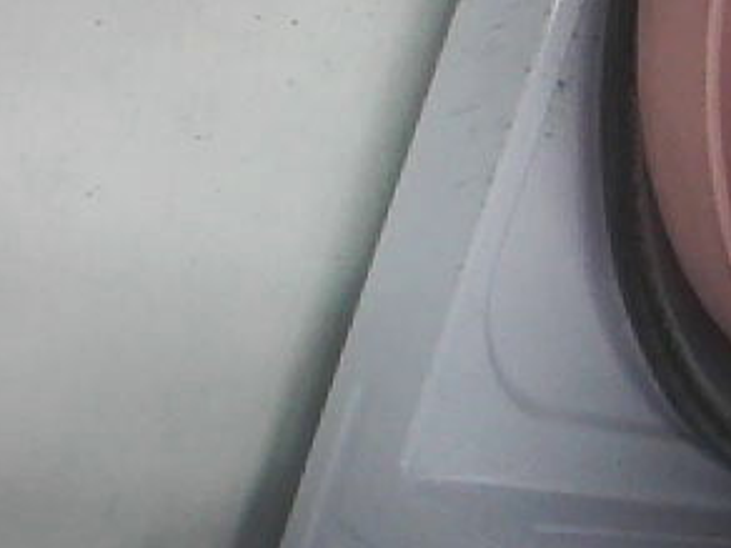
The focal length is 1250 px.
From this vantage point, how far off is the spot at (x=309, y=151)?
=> 27.0cm
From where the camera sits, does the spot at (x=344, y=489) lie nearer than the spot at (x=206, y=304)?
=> yep
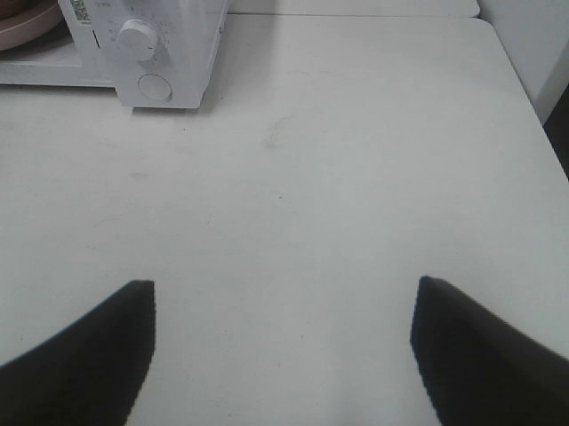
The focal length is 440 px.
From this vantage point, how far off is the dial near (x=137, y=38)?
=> 43.0cm
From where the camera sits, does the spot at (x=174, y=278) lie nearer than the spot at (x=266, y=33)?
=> yep
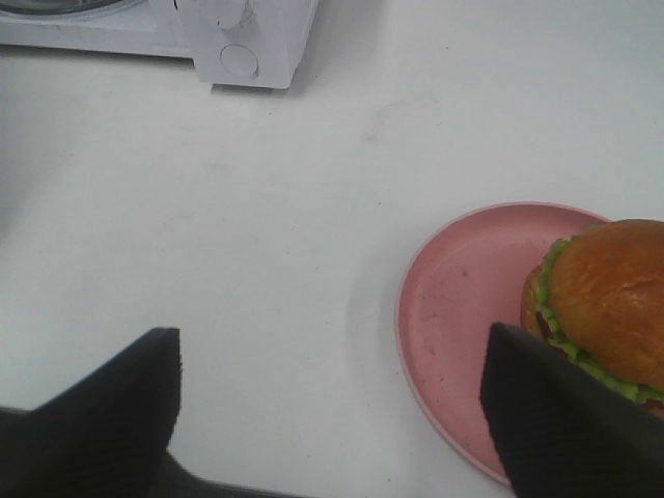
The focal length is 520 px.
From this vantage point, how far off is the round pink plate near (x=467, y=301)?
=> 37.8cm
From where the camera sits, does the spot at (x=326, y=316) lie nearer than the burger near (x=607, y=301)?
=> nope
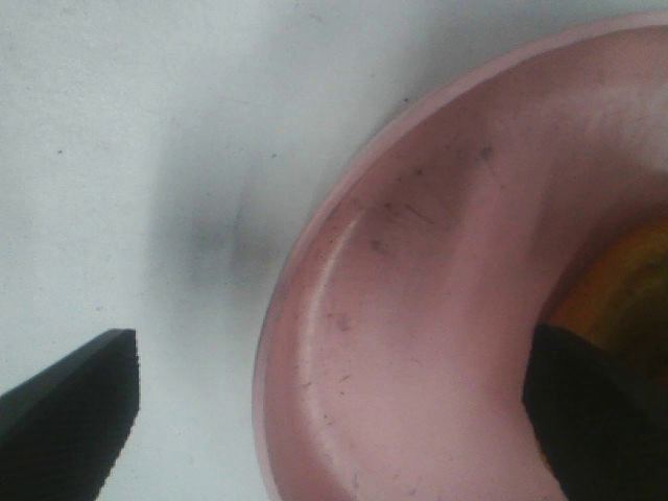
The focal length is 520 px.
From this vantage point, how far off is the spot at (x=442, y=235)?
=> 14.4cm
